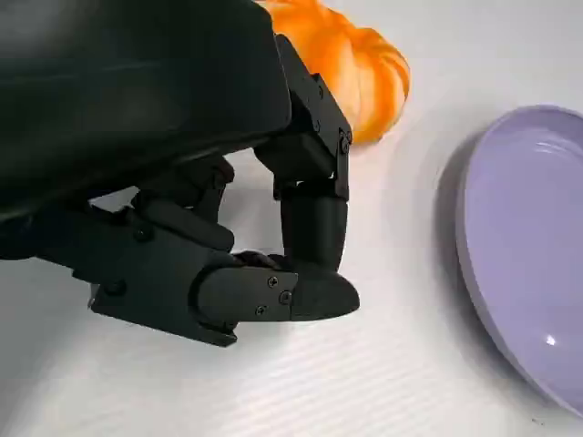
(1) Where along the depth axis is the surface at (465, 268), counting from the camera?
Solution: It's about 0.193 metres away.
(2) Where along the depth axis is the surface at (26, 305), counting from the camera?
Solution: It's about 0.148 metres away.
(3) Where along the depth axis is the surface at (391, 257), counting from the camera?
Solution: It's about 0.201 metres away.
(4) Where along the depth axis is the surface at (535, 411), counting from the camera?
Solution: It's about 0.203 metres away.
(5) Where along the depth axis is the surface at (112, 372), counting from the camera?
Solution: It's about 0.150 metres away.
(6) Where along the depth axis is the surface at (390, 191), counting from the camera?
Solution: It's about 0.212 metres away.
